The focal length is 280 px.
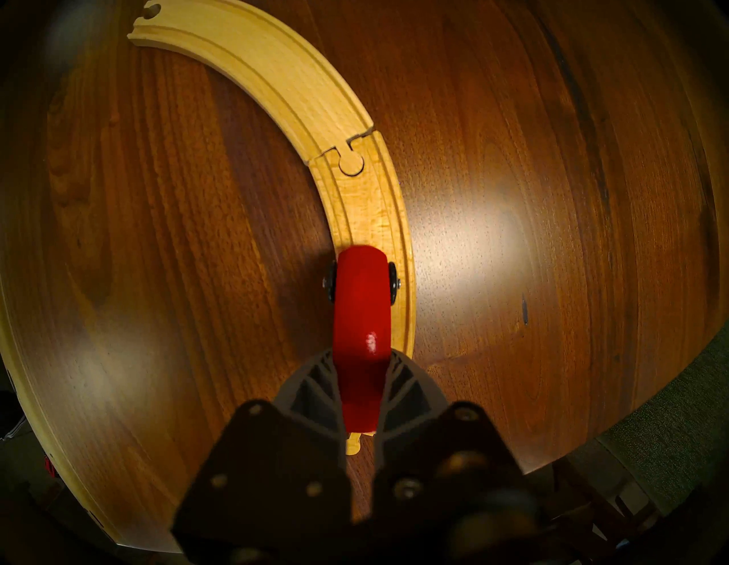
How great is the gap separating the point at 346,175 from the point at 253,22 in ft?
0.325

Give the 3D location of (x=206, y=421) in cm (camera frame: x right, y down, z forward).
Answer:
(-9.5, 8.8, 15.9)

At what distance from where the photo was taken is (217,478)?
53mm

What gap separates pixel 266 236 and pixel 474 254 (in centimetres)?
11.7

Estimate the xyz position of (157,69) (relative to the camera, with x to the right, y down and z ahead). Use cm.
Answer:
(-11.7, -12.2, 12.9)

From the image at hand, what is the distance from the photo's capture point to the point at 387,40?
13.7cm

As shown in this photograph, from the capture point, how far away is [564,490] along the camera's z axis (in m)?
0.802

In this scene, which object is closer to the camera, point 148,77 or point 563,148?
point 148,77

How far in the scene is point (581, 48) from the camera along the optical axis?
0.144 meters

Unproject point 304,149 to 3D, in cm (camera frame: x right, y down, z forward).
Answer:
(-2.7, -6.5, 13.3)

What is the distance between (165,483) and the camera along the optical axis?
16.4cm

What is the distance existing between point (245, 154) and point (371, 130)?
0.221 ft

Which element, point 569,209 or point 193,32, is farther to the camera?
point 569,209

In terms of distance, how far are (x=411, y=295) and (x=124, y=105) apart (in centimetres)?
20.0

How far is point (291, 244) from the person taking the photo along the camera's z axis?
14.9 cm

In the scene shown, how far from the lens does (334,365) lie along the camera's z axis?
0.352 feet

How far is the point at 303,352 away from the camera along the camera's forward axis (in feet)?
0.518

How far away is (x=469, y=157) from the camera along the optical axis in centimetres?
15.0

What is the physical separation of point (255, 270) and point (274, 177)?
2.01 inches

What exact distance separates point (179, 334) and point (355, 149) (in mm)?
141
